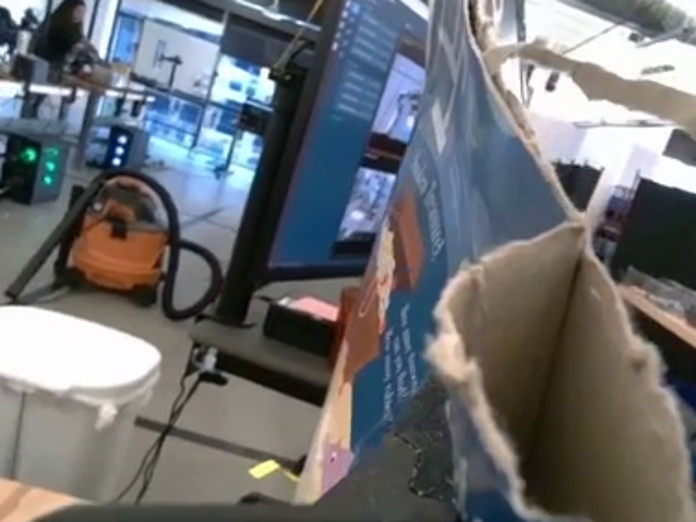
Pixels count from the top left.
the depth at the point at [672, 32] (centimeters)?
406.7 centimeters.
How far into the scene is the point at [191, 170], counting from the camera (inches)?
201.7 inches.
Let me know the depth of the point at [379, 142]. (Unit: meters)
0.885 meters.
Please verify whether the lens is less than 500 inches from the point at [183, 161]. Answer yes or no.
Yes.
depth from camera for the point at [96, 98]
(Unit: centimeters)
500.5 centimeters.
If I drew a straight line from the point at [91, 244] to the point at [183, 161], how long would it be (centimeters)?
183.6 centimeters.
